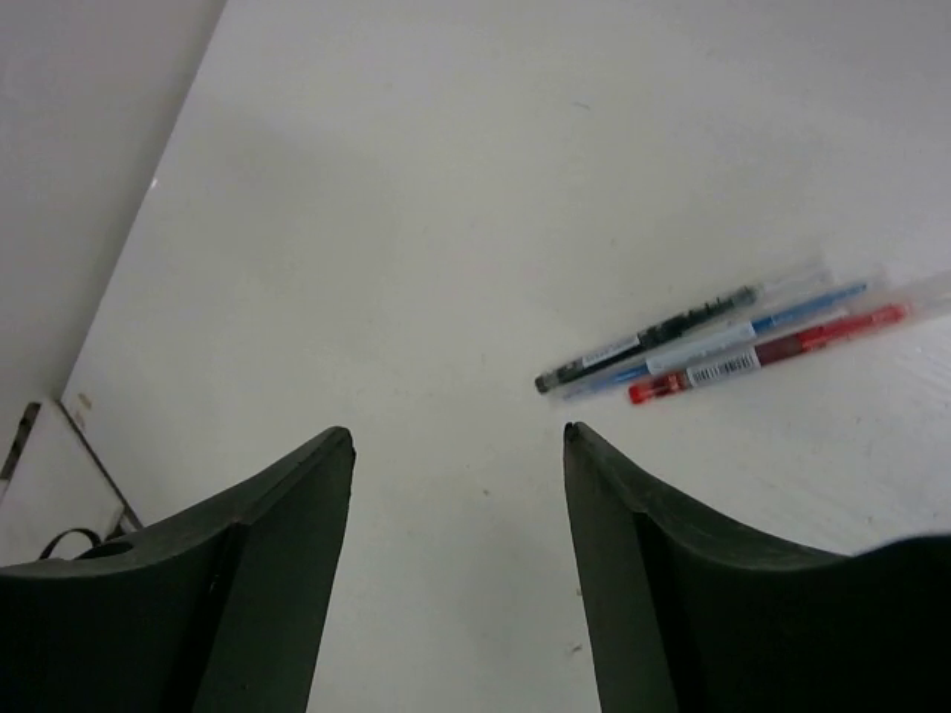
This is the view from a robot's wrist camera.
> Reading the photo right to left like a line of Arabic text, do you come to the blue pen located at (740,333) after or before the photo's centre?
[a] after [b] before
b
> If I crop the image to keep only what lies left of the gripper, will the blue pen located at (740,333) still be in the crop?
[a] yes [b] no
b
